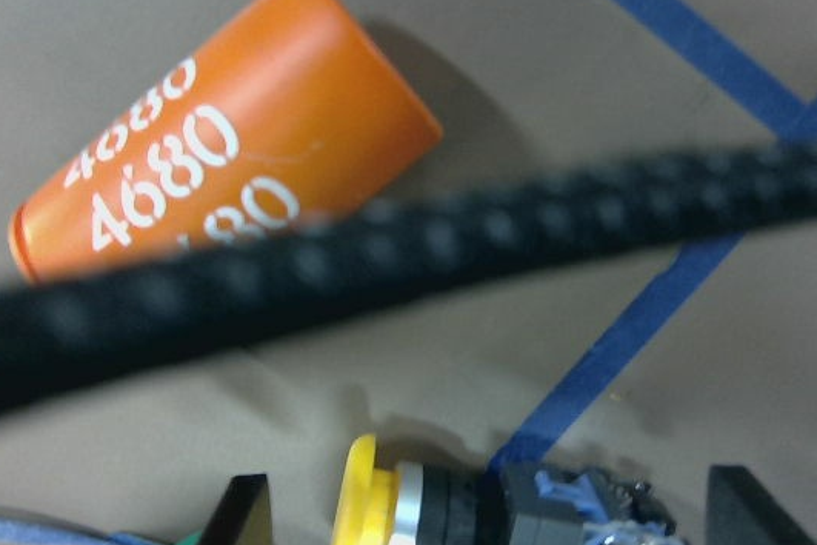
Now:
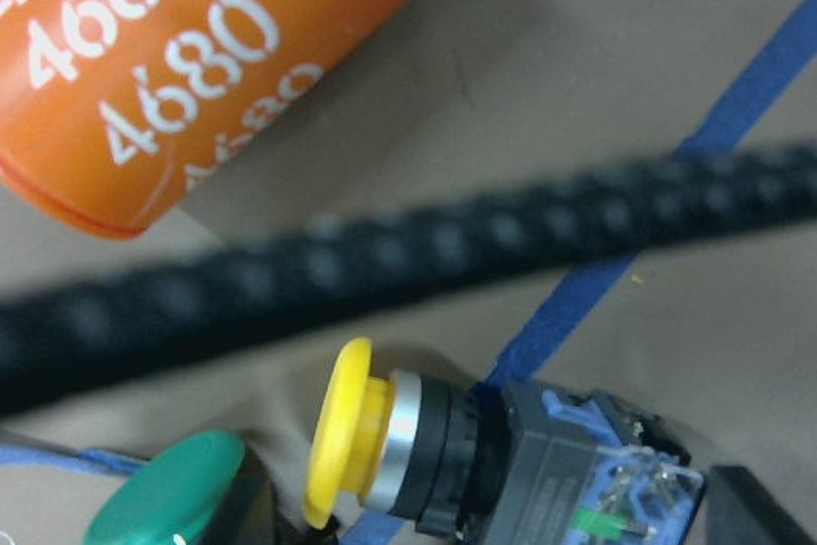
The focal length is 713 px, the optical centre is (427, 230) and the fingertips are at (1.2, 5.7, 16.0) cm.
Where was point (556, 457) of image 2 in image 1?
[547, 536]
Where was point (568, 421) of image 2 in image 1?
[558, 500]
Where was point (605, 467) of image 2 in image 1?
[594, 542]
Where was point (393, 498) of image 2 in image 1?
out of view
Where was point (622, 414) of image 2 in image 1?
[613, 486]
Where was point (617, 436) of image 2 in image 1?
[605, 511]
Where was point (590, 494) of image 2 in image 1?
out of view
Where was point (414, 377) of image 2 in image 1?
[417, 468]
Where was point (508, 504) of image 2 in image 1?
out of view
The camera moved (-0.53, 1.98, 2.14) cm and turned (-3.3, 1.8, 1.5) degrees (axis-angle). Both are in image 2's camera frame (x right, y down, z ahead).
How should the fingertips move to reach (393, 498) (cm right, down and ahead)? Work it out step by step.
Match in image 1: out of view, so can't triangulate
Estimated depth ≈ 14.1 cm
Right of the camera = (x − centre x) × depth / focal length = (393 − 427) × 14.1 / 713 = -0.7 cm
Down from the camera = (y − centre y) × depth / focal length = (498 − 230) × 14.1 / 713 = 5.3 cm
From the fingertips = (right, down, depth) − fingertips = (-0.7, 5.3, 14.1) − (1.2, 5.7, 16.0) = (-1.9, -0.4, -1.9) cm
Between the fingers? yes
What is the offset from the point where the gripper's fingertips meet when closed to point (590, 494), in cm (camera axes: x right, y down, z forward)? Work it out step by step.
Match in image 1: out of view, so can't triangulate
Estimated depth ≈ 14.2 cm
Right of the camera = (x − centre x) × depth / focal length = (590 − 427) × 14.2 / 713 = 3.2 cm
Down from the camera = (y − centre y) × depth / focal length = (494 − 230) × 14.2 / 713 = 5.3 cm
From the fingertips = (right, down, depth) − fingertips = (3.2, 5.3, 14.2) − (1.2, 5.7, 16.0) = (2.0, -0.4, -1.8) cm
Between the fingers? maybe
